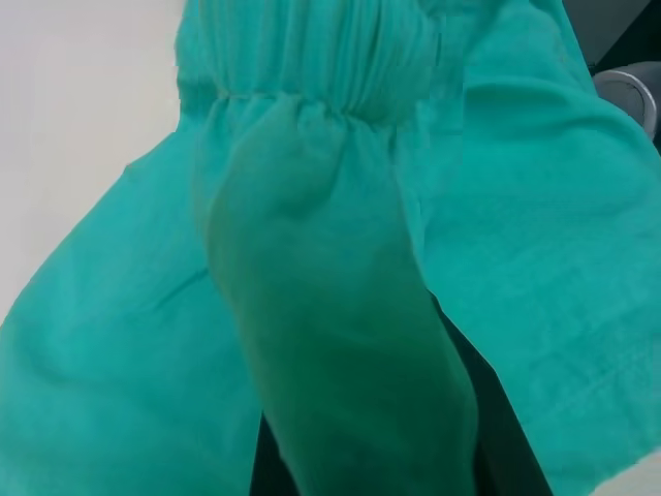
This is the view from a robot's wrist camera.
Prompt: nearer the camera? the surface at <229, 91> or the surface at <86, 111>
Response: the surface at <229, 91>

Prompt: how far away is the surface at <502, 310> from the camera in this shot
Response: 10.9 cm

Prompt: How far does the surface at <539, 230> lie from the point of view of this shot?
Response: 11.4 cm

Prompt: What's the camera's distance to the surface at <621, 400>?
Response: 10.6 cm

